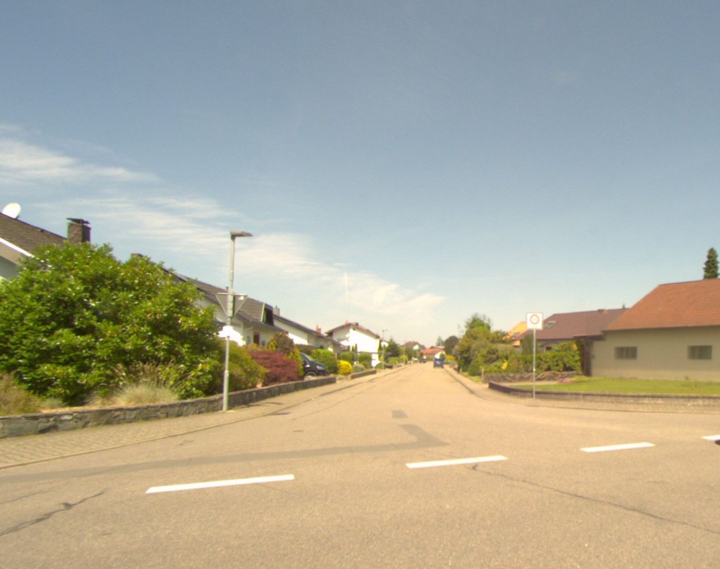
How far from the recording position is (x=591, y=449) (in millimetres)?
7685

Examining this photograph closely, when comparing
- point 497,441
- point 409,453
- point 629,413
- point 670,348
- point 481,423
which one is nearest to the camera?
point 409,453

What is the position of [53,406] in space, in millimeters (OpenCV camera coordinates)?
(-7263, 3208, 14561)

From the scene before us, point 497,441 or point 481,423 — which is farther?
point 481,423

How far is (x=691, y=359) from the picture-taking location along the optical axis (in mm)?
27564

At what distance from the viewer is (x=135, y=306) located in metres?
16.9

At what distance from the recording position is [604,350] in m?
35.3

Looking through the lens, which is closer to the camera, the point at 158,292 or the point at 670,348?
the point at 158,292

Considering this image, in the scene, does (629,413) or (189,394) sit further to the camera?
(189,394)

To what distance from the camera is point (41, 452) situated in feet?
33.2

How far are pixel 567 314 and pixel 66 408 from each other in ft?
166

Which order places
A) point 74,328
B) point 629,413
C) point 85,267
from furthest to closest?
point 85,267
point 74,328
point 629,413

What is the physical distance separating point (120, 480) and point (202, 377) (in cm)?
915

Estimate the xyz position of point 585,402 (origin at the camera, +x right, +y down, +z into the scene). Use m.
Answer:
(7.78, 3.98, 15.25)

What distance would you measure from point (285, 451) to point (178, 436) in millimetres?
3646

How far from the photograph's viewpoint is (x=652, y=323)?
29020 millimetres

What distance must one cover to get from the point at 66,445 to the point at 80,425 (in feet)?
3.08

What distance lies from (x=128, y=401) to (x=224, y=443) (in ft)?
17.1

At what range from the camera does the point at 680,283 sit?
33800 millimetres

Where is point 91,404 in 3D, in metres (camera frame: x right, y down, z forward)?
(-6.72, 3.31, 15.14)

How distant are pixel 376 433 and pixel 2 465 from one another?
5916 millimetres

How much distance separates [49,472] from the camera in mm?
8804

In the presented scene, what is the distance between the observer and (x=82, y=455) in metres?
9.88
